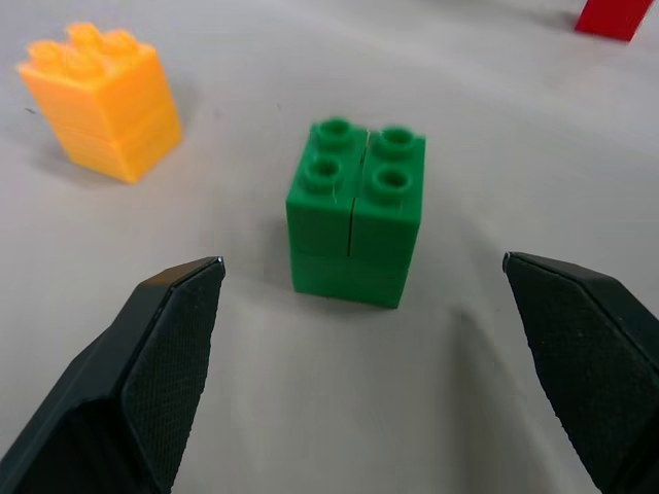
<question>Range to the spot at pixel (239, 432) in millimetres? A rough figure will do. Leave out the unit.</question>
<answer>91</answer>
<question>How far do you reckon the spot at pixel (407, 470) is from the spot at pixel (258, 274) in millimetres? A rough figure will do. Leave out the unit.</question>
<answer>65</answer>
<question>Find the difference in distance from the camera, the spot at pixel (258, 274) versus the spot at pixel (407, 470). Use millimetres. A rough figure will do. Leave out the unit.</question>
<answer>33</answer>
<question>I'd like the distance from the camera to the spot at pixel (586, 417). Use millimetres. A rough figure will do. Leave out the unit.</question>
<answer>69</answer>
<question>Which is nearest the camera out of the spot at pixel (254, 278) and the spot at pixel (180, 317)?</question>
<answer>spot at pixel (180, 317)</answer>
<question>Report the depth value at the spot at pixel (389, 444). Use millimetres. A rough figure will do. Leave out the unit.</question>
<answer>92</answer>
